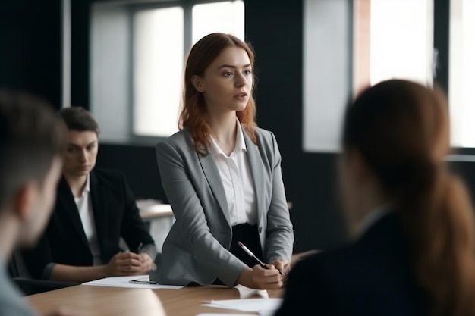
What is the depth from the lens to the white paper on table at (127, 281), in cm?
429.4
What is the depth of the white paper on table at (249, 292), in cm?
397.5
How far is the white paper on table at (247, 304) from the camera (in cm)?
366.4
